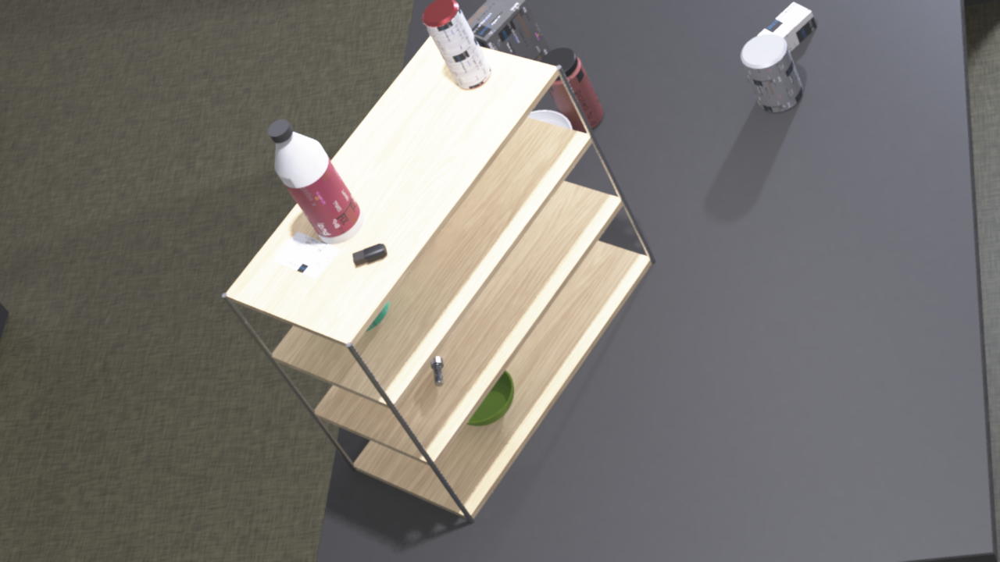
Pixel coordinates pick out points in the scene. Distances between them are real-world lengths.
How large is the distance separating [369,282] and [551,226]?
1.430ft

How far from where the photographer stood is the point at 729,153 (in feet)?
10.57

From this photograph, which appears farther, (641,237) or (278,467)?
(278,467)

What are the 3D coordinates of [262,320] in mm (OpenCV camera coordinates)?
(-529, 88, 4558)

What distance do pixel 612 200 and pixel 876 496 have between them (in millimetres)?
605

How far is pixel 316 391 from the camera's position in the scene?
436.5 cm

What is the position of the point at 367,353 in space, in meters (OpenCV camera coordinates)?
(-0.183, 0.100, 2.818)

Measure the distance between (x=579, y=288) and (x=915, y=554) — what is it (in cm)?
72.6

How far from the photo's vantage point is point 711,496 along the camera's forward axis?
9.292 ft

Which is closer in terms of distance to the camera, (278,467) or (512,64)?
(512,64)

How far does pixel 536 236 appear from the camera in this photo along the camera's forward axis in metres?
3.04

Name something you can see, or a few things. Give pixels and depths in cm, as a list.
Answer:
- plug (369, 254): 270.5 cm
- jar (578, 86): 329.1 cm

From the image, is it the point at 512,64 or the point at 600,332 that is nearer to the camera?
the point at 512,64

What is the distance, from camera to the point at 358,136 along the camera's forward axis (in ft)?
9.46

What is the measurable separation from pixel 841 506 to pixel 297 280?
2.596 feet

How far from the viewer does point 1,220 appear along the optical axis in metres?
5.11

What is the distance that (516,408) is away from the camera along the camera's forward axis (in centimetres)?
304.0

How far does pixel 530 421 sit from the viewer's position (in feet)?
9.89
